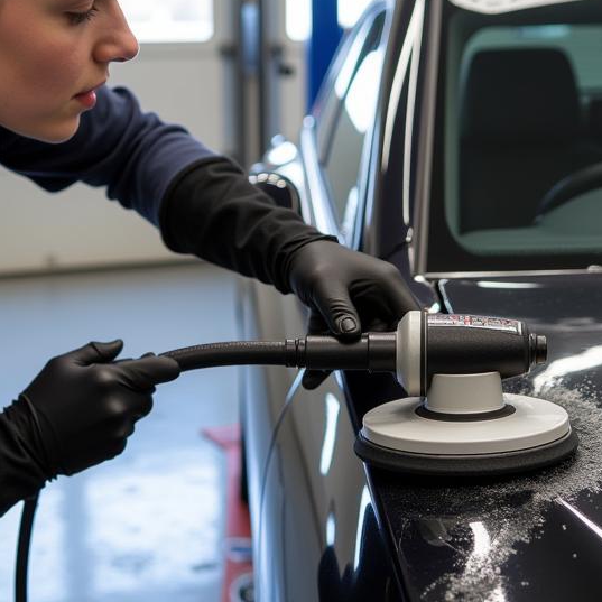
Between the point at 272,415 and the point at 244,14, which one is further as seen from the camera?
the point at 244,14

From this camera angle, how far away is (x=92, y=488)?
3.16 meters

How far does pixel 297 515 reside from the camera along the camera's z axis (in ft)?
3.43

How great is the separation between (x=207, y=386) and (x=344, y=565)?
330 centimetres

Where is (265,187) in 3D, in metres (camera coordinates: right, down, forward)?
(-0.05, -0.16, 1.53)

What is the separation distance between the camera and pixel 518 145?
168 cm

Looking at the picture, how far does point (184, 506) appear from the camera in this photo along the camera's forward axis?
3038 millimetres

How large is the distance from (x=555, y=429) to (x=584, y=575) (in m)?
0.16

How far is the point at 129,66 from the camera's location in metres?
6.42

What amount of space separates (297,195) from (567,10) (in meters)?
0.51

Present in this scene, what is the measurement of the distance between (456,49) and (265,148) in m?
5.21

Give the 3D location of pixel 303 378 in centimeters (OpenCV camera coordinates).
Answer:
(0, 8, 119)

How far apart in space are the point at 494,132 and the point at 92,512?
1793mm

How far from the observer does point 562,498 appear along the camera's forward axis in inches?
32.4

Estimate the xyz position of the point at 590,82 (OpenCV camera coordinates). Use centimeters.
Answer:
(47, -36, 180)

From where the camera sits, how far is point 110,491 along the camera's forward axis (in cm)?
313

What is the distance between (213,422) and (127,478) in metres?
0.55

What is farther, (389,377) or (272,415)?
(272,415)

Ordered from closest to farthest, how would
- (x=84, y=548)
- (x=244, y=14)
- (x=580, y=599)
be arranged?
(x=580, y=599), (x=84, y=548), (x=244, y=14)

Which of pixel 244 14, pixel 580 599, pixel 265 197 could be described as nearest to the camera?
pixel 580 599

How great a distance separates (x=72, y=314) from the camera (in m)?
5.34

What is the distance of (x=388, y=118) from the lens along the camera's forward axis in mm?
1460

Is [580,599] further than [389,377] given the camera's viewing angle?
No
